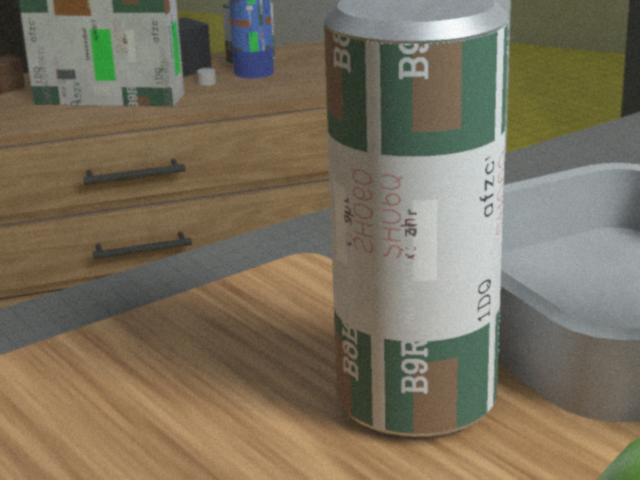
[request] So how far away from us is the can at x=416, y=209 in this picture, in cm? Use a full sentence.
[reply] From the lens, the can at x=416, y=209 is about 33.5 cm away.
[request] So how far away from us is the surface at x=435, y=435 in this picture, in cm? Use a full sentence.
[reply] From the lens, the surface at x=435, y=435 is about 36.7 cm away.
[request] So how far away from us is the surface at x=138, y=226 in this picture, in cm? Use a full sentence.
[reply] From the lens, the surface at x=138, y=226 is about 161.4 cm away.
[request] So how far away from us is the surface at x=24, y=315 in this picture, in cm? Use a full sentence.
[reply] From the lens, the surface at x=24, y=315 is about 46.0 cm away.
[request] So how far away from us is the surface at x=570, y=468 in this picture, in cm? Use a full sentence.
[reply] From the lens, the surface at x=570, y=468 is about 35.5 cm away.
[request] So how far away from us is the surface at x=373, y=29 in this picture, in cm? Use a full sentence.
[reply] From the lens, the surface at x=373, y=29 is about 31.9 cm away.
[request] Please identify which of the surface at x=93, y=132 and the surface at x=594, y=403 is nearest the camera. Use a full sentence.
[reply] Comparing the surface at x=93, y=132 and the surface at x=594, y=403, the smaller distance from the camera belongs to the surface at x=594, y=403.
